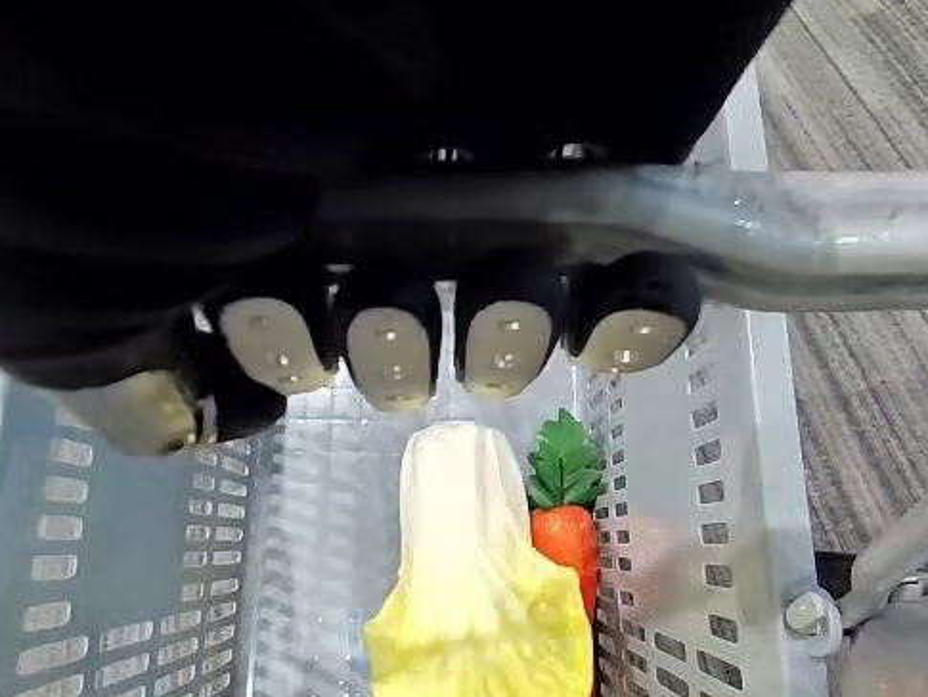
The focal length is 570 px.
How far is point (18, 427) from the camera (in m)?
0.202
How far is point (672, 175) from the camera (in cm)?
7.1
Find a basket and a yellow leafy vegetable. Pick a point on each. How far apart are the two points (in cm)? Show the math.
Basket: pixel (148, 682), depth ≈ 26.7 cm
Yellow leafy vegetable: pixel (479, 642), depth ≈ 28.9 cm
Offset across the image ≈ 15.7 cm
Depth offset = 28.9 - 26.7 = 2.2 cm
Straight-line distance = sqrt(offset across the image^2 + depth offset^2) = sqrt(15.7^2 + 2.2^2) = 15.9 cm
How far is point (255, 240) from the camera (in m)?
0.062
